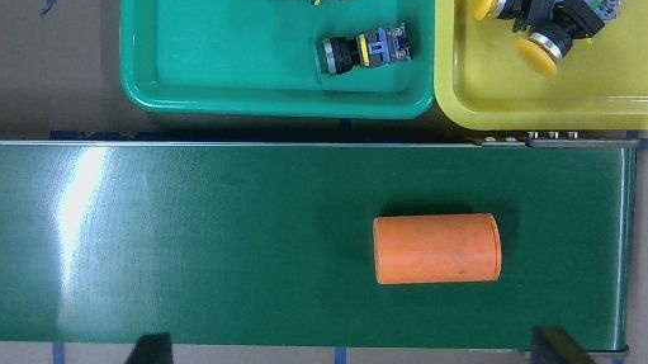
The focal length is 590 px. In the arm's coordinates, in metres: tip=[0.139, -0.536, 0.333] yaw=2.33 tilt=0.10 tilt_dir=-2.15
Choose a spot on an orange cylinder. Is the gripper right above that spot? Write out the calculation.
Orange cylinder: at (419, 247)
Spot straight below the gripper: (331, 204)
Error right in the image ≈ 0.058 m
Error up in the image ≈ -0.027 m
Image right, in the arm's axes = (cos(yaw), sin(yaw)) = (cos(2.33), sin(2.33)) = (-0.688, 0.725)
Image up, in the arm's axes = (-sin(yaw), cos(yaw)) = (-0.725, -0.688)
Move = error right × image right + error up × image up = 0.058 × (-0.688, 0.725) + (-0.027) × (-0.725, -0.688) = (-0.020, 0.061) m
New position = tip + move = (0.139, -0.536) + (-0.020, 0.061) = (0.119, -0.475) m
Length of the move = √((-0.020)² + 0.061²) = 0.064 m
Lined up (within 0.02 m)? 0.064 ≥ 0.02, so no
